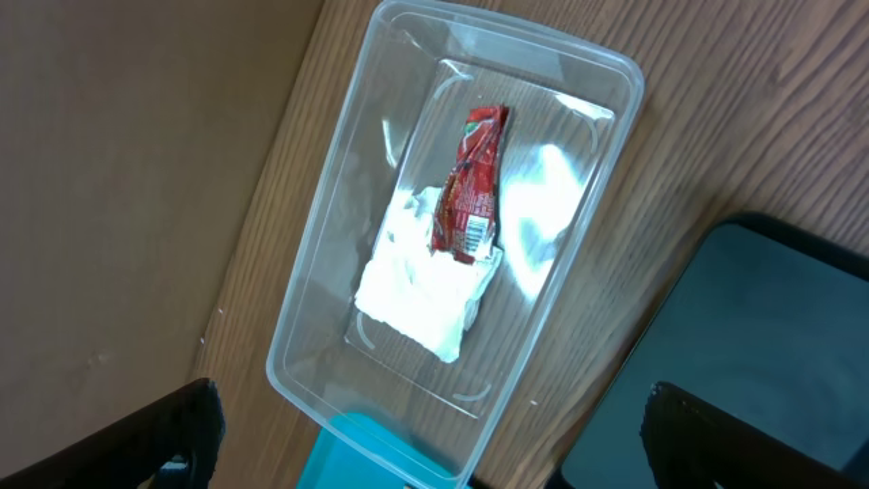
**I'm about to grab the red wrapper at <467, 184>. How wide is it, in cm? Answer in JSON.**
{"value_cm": 4.3}

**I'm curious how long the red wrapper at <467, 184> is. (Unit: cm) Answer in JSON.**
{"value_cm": 13.0}

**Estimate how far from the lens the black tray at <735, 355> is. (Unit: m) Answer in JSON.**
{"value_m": 0.320}

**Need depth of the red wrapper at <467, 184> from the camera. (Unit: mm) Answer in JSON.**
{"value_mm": 350}

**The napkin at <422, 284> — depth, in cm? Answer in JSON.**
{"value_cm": 38.7}

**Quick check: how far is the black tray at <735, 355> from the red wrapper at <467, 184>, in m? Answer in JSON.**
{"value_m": 0.235}

